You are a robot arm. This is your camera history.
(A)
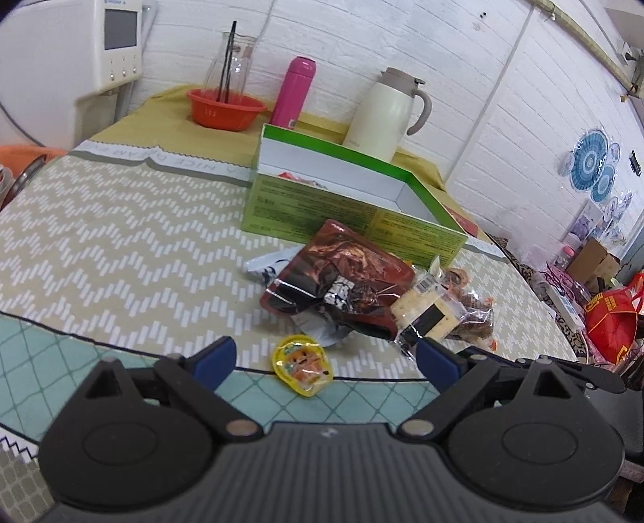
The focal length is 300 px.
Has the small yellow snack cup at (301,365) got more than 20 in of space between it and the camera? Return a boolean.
false
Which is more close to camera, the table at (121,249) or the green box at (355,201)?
the table
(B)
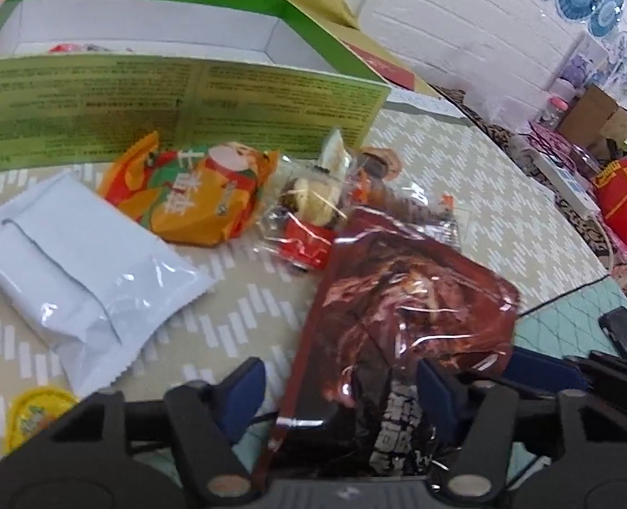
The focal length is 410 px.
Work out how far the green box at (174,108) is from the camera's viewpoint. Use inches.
8.4 in
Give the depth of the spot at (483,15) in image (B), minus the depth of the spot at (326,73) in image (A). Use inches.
8.4 in
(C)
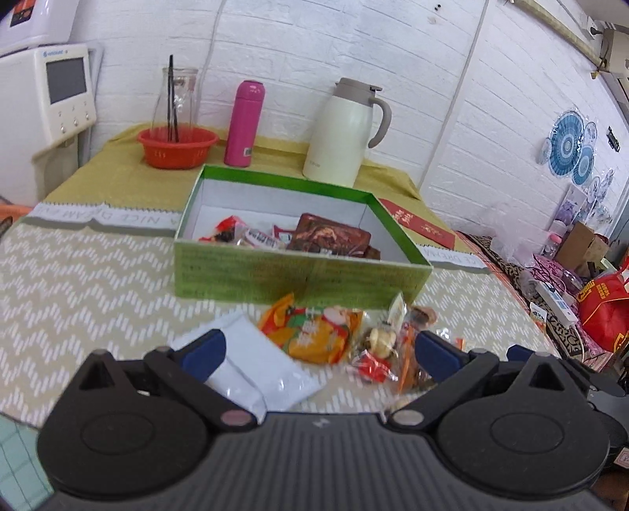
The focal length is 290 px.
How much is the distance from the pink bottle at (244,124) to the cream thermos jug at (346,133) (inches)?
8.9 in
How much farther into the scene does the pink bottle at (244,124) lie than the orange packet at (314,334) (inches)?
12.0 in
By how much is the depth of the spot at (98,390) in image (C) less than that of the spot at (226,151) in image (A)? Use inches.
16.0 in
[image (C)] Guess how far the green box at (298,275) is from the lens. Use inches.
11.3 in
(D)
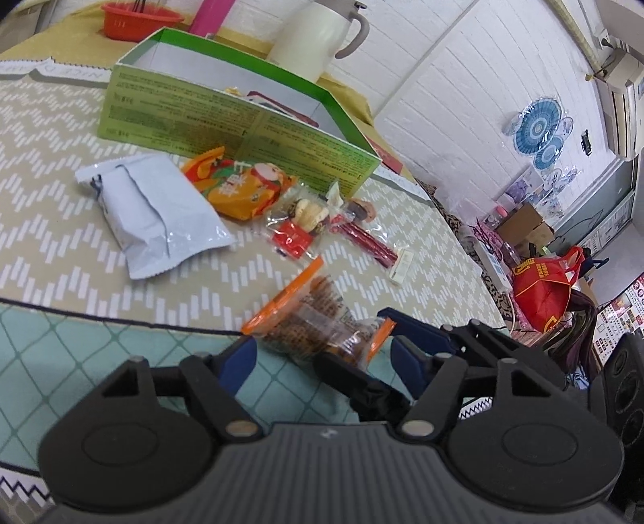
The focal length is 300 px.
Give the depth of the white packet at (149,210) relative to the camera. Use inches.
5.8 in
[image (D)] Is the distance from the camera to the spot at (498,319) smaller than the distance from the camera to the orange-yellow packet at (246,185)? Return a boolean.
false
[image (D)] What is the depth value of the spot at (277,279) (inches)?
8.4 in
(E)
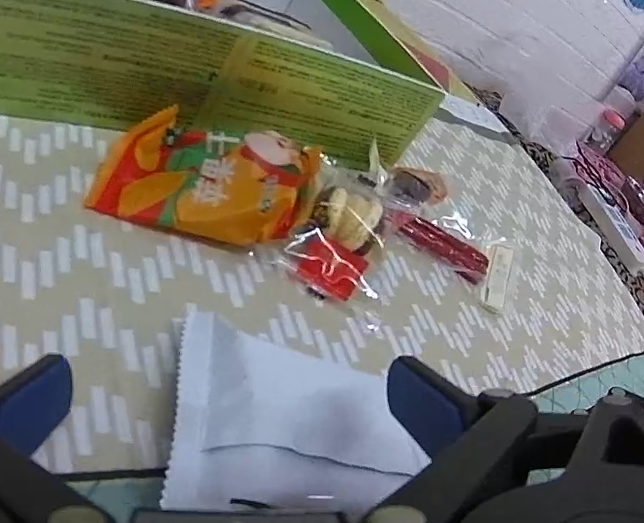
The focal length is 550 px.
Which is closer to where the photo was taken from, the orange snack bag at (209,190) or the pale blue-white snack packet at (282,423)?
the pale blue-white snack packet
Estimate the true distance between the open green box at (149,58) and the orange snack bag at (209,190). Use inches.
2.6 in
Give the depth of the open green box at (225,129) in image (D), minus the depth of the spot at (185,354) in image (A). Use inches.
1.8 in
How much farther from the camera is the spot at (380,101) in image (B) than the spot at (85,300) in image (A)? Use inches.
4.4 in
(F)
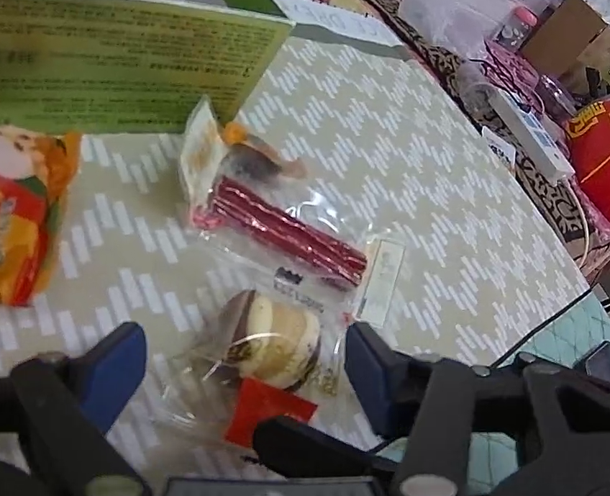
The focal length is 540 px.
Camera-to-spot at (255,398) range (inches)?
6.3 in
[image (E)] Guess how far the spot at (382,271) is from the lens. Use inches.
11.2 in
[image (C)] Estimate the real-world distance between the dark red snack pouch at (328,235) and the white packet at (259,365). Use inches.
9.2 in
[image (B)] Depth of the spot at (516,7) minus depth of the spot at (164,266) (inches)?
27.7 in
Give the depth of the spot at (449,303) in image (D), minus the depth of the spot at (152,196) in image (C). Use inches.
-2.4 in
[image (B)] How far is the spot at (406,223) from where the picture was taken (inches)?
8.7 in
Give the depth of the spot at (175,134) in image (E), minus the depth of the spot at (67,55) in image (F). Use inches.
2.7 in
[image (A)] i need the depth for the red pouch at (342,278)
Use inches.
9.7 in
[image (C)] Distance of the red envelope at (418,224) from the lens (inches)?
25.1 in
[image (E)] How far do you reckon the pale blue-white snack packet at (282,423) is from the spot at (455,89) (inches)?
21.2 in
